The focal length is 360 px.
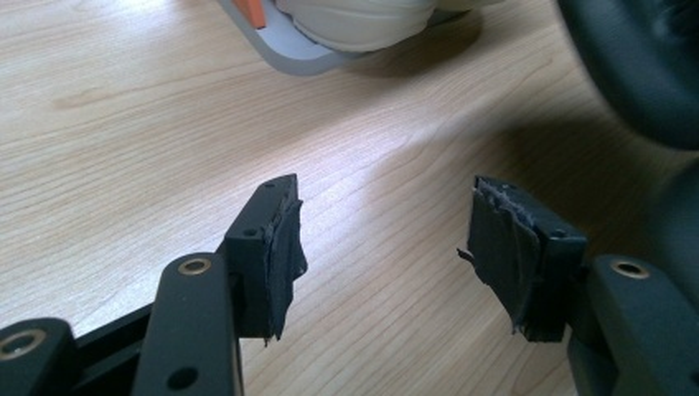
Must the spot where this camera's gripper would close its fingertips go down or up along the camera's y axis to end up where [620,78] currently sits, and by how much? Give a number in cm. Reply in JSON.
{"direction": "up", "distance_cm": 4.4}

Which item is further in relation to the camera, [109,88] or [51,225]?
[109,88]

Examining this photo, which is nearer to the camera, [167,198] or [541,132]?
[167,198]

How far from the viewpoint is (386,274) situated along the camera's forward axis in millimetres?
167

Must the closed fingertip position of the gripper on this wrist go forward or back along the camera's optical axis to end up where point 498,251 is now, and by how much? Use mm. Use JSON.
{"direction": "back", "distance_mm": 22}

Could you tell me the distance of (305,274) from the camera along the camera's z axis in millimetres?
158

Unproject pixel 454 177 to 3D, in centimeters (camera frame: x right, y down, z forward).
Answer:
(5.9, -1.2, 20.2)

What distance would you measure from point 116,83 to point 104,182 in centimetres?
5.4

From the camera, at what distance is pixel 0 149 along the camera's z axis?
0.482 feet

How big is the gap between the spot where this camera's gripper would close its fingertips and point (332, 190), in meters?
0.070

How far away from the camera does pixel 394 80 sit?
222 mm

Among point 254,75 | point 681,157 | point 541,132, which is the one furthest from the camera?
point 681,157

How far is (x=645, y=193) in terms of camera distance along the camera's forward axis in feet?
0.782

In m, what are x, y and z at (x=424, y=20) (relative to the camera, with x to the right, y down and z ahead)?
(0.042, -0.101, 0.202)

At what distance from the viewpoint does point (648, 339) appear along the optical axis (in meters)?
0.053

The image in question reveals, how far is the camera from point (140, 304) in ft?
0.447

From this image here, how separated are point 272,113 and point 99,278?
0.352 ft

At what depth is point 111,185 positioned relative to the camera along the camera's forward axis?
15.2 cm

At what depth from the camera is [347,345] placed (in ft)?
0.490

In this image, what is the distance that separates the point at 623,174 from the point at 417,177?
156mm

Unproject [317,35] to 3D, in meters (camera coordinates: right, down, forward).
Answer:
(-0.018, -0.090, 0.197)

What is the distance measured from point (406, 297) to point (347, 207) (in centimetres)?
5.1

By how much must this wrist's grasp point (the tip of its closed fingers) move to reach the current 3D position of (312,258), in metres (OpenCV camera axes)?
(-0.027, 0.025, 0.050)

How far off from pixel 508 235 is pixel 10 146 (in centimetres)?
19.2

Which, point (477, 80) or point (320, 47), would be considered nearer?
point (320, 47)

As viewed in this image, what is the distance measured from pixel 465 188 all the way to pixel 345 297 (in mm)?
94

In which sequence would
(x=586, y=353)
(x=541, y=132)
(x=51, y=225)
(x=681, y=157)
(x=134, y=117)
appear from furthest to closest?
(x=681, y=157) → (x=541, y=132) → (x=134, y=117) → (x=51, y=225) → (x=586, y=353)
